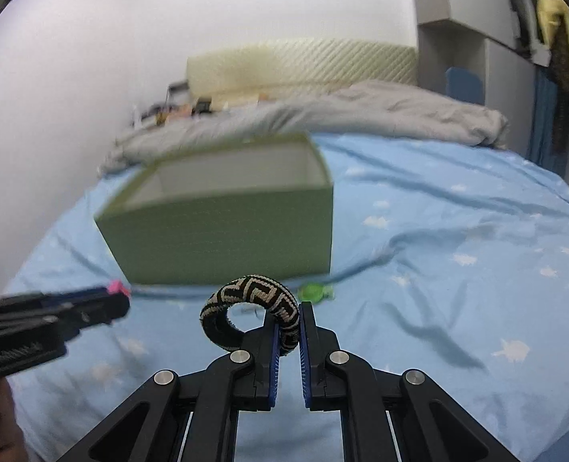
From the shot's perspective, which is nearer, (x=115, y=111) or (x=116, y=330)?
(x=116, y=330)

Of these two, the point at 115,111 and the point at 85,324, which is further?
the point at 115,111

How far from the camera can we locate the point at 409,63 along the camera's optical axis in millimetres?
1403

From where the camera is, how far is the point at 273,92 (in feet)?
5.253

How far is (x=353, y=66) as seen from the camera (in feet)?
4.797

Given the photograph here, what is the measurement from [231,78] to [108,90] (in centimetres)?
89.7

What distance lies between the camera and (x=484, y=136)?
24.86 inches

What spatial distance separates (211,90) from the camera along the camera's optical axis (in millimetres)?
1572

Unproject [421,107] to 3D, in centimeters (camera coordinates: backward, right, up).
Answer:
(-80.7, 55.7, 51.7)

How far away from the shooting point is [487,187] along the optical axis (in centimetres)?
40.0

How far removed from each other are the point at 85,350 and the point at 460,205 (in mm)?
583

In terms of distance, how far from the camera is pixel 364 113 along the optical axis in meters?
0.693

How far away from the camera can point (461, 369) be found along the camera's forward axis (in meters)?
0.138

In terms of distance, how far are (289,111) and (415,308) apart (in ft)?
2.267

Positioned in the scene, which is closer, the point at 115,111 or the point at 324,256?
the point at 324,256

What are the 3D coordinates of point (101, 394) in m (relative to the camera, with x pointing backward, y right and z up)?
(-0.141, -0.171, -0.147)

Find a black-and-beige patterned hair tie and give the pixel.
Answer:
(252, 295)

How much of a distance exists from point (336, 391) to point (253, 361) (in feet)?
0.098
